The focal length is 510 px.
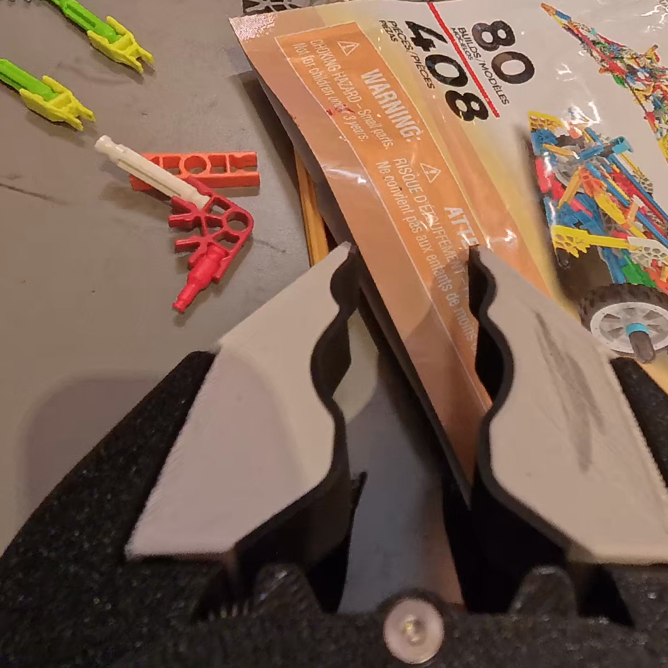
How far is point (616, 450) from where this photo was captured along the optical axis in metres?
0.071

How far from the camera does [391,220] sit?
153mm

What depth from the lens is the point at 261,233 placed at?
16.9cm

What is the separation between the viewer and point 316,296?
0.368 ft

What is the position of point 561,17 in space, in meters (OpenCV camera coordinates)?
(0.100, -0.138, 0.199)

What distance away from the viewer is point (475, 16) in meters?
0.192

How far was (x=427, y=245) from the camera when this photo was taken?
0.497ft

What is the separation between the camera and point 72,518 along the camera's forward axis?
0.242ft

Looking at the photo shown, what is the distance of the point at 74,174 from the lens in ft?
0.553

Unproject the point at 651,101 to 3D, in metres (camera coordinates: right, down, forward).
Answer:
(0.137, -0.101, 0.193)

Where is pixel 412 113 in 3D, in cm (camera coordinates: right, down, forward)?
(2.8, -7.4, 16.3)

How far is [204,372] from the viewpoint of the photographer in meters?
0.095
